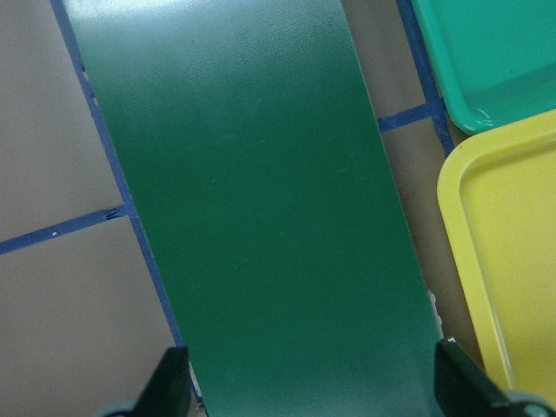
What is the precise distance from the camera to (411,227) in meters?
0.297

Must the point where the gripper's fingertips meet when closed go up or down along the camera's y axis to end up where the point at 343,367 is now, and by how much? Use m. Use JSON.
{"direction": "down", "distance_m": 0.039}

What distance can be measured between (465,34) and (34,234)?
35.4 cm

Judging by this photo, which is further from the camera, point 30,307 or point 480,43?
point 30,307

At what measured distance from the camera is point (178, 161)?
236 mm

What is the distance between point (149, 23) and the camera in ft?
0.748

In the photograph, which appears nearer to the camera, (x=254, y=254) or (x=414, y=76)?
(x=254, y=254)

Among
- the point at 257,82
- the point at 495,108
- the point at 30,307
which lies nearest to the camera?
the point at 257,82

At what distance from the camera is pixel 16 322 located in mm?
331

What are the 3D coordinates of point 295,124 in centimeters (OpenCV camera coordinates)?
(0.9, -4.7, 22.8)

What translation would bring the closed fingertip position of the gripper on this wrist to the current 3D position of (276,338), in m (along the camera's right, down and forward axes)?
(-0.014, 0.021, 0.085)

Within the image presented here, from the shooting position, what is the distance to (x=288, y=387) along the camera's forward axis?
9.79 inches

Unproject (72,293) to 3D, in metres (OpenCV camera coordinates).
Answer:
(-0.166, 0.068, 0.324)

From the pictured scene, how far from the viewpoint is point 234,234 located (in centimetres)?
23.9

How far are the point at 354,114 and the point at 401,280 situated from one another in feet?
0.324

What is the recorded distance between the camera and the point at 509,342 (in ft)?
0.986

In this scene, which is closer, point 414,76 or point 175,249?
point 175,249

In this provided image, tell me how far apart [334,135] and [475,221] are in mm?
137

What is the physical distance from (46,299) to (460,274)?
316 millimetres

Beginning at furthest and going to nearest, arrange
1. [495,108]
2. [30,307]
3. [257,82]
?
[30,307]
[495,108]
[257,82]

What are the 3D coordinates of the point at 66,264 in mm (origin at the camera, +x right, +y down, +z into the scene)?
(-170, 45, 321)

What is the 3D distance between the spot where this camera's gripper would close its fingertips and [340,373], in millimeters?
99

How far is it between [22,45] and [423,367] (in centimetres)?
36.0

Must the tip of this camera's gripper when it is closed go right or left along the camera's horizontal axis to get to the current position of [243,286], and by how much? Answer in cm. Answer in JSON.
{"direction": "left", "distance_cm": 3.3}

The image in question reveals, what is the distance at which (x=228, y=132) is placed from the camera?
23.2cm

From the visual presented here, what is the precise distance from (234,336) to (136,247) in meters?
0.119

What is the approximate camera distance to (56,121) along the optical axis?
30.7 centimetres
